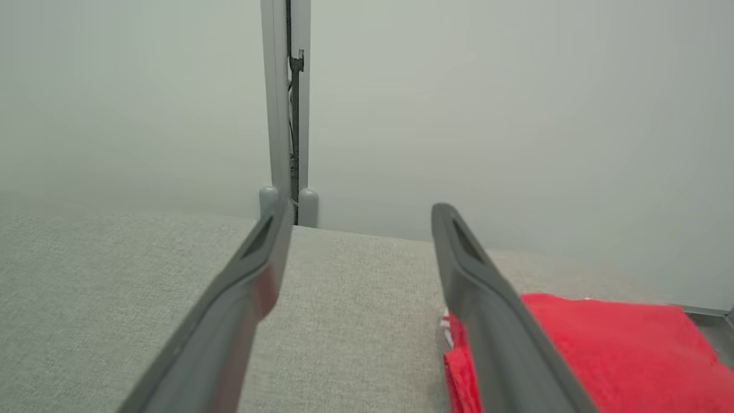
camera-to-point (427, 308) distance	32 cm
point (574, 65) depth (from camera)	54 cm
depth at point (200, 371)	6 cm
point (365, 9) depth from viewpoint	52 cm
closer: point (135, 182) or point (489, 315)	point (489, 315)
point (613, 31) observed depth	51 cm
